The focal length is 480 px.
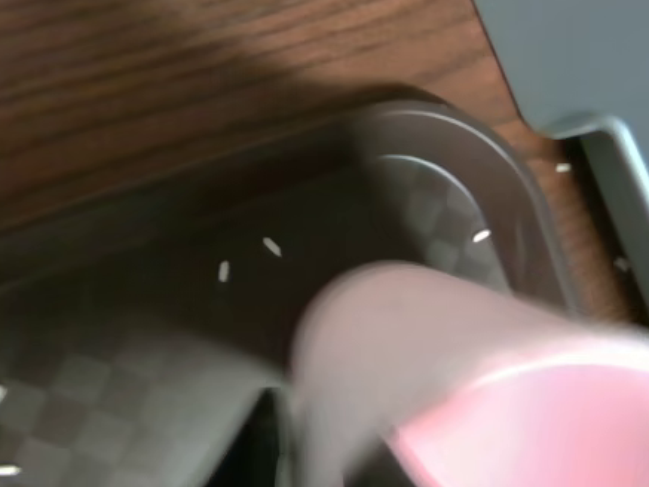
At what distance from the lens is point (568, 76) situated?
0.16 metres

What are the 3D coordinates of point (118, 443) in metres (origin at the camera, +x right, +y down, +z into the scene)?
(-0.059, 0.057, 0.134)

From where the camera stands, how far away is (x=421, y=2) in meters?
0.17

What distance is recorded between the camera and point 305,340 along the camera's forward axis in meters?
0.15

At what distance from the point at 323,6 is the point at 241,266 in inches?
3.56

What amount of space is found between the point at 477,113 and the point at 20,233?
0.499ft

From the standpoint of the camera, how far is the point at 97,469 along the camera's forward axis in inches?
5.21

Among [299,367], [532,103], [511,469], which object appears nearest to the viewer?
[511,469]

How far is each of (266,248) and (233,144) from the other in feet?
0.11

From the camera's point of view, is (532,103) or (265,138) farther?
(532,103)

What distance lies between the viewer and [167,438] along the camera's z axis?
0.14 metres

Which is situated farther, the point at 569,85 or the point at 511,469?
the point at 569,85

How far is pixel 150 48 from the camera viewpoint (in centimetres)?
14.4

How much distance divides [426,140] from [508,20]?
0.05 metres

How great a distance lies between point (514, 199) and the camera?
0.17 metres

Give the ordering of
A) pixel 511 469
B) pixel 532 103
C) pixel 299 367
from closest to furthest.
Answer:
1. pixel 511 469
2. pixel 299 367
3. pixel 532 103

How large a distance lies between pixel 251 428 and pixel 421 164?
0.11 meters

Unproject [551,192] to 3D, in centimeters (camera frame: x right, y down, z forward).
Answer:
(8.3, -1.9, 17.9)

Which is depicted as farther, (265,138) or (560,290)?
(560,290)

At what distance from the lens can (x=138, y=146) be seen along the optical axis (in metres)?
0.14

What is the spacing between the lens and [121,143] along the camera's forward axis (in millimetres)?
141

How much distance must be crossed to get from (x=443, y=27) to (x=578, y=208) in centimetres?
8.3

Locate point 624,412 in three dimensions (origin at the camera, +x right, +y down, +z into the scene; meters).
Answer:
(0.067, 0.038, 0.109)
